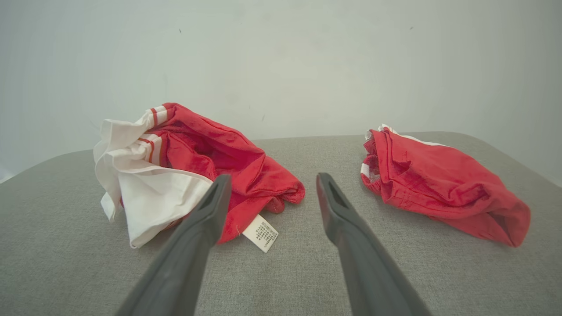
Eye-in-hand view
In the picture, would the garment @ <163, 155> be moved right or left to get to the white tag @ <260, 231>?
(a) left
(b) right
b

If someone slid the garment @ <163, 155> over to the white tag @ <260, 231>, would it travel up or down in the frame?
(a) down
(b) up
a

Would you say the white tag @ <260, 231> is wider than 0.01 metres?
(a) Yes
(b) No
a

